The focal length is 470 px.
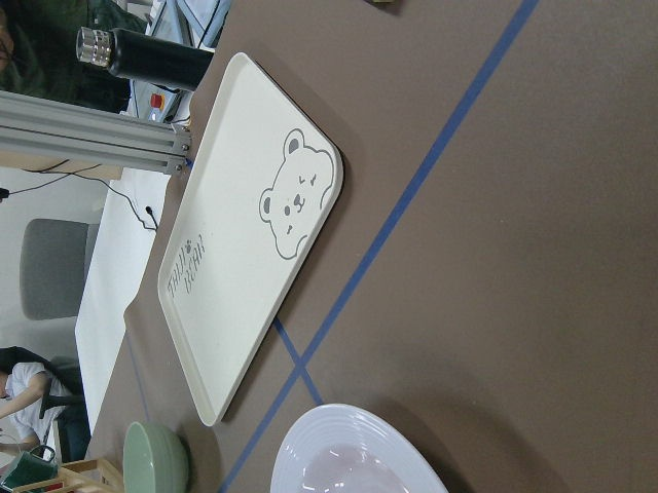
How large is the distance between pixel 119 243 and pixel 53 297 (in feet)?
3.31

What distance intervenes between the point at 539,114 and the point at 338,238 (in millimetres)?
187

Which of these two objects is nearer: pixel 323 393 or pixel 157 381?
pixel 323 393

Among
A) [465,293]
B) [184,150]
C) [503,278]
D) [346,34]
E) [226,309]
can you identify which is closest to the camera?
[503,278]

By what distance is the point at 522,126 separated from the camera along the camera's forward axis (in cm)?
27.6

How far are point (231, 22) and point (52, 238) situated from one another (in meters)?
1.86

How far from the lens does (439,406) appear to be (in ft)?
1.03

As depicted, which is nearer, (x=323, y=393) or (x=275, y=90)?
(x=323, y=393)

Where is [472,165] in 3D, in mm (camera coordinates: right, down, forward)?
(91, -50, 302)

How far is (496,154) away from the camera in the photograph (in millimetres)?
289

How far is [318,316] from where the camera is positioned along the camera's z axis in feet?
1.38

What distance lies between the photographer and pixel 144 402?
2.537 ft

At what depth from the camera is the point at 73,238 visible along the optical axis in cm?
211.4

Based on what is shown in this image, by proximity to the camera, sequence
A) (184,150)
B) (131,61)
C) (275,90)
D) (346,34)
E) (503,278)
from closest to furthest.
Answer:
1. (503,278)
2. (346,34)
3. (275,90)
4. (184,150)
5. (131,61)

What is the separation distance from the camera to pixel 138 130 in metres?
0.61

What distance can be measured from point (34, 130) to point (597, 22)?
57.5 cm

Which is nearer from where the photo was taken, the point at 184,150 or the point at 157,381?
the point at 184,150

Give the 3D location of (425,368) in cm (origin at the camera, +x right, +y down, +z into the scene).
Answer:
(6.6, 8.4, 32.4)

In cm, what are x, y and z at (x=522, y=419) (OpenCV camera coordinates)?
(10.9, 9.9, 26.8)

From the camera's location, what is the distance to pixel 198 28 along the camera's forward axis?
2.793ft

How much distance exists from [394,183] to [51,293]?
2121 millimetres

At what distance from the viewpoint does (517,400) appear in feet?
0.89

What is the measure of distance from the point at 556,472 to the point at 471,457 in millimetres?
54
